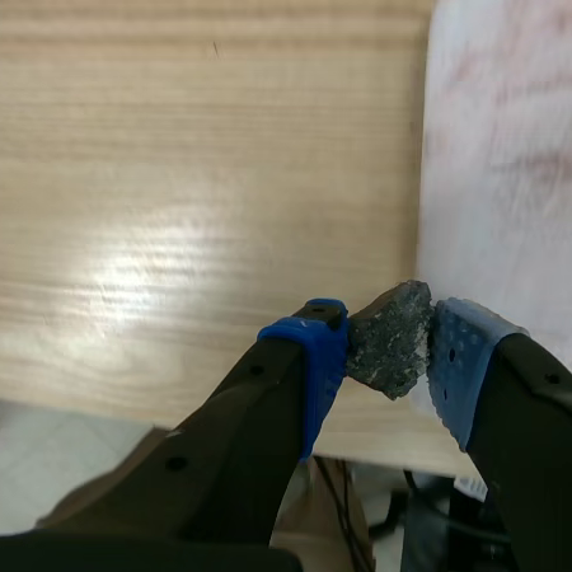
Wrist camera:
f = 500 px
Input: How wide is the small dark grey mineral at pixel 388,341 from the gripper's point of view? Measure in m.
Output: About 0.022m, judging by the image.
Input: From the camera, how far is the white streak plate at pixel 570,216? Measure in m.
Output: 0.107m from the camera.
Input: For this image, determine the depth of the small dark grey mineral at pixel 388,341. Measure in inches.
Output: The small dark grey mineral at pixel 388,341 sits about 5.6in away.
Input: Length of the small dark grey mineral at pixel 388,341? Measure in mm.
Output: It's about 32mm long.
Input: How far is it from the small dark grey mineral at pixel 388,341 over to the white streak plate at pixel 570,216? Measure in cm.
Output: Roughly 5.7cm.
